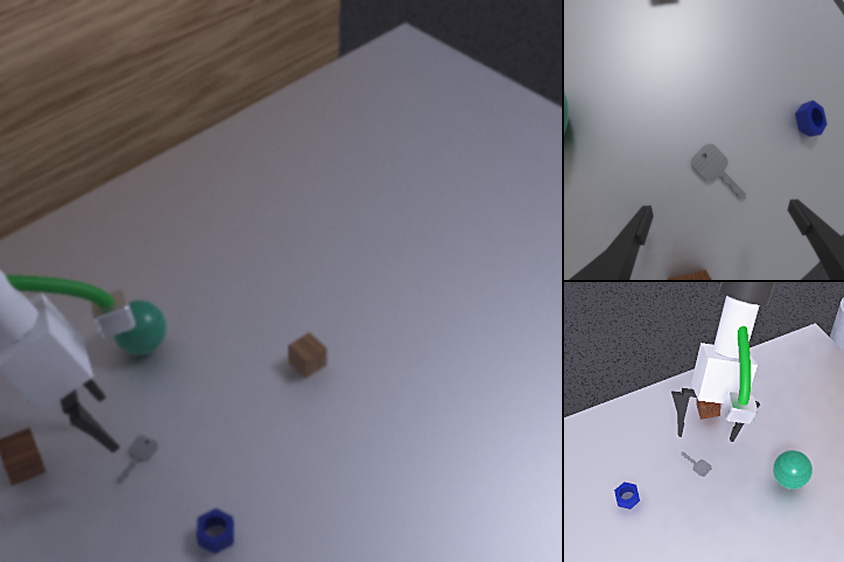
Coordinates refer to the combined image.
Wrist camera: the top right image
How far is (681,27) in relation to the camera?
0.473 feet

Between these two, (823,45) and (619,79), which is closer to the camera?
(619,79)

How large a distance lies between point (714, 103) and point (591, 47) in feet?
0.389

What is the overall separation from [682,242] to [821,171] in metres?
0.165

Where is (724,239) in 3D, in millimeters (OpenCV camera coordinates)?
(17, 83, 134)

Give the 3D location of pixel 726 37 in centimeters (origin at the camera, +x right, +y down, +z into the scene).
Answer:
(2.1, -10.0, 15.6)

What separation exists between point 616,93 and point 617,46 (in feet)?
0.145

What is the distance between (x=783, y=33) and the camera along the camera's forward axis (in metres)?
0.183

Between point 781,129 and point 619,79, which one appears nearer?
point 619,79

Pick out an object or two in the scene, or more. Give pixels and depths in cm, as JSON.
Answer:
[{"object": "nut", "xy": [806, 120], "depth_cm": 15.5}, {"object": "key", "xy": [714, 167], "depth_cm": 13.5}]

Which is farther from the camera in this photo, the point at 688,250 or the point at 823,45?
the point at 823,45

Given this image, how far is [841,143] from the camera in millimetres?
192

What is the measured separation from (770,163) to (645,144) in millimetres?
107

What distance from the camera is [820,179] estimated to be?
0.173m

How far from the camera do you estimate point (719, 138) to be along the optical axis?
14.2cm

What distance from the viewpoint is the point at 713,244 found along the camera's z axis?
0.430 ft

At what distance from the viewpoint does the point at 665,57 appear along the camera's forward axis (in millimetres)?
137

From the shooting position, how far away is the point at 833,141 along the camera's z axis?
187 millimetres
